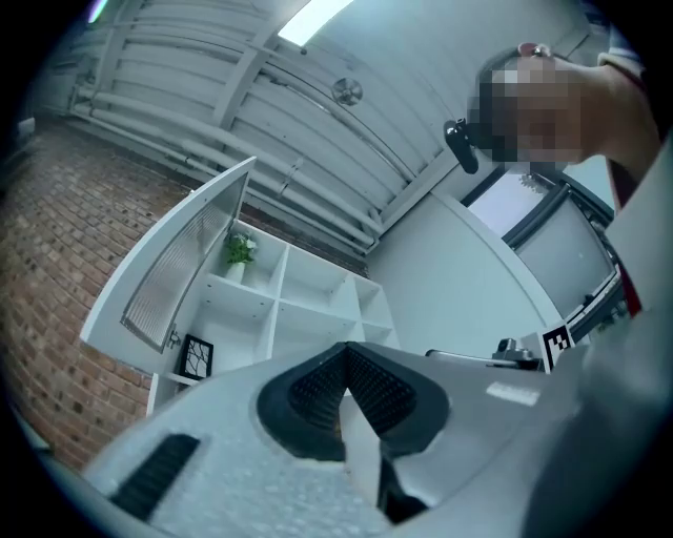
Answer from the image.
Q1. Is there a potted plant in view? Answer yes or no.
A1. Yes.

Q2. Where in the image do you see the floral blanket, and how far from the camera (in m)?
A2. Not found.

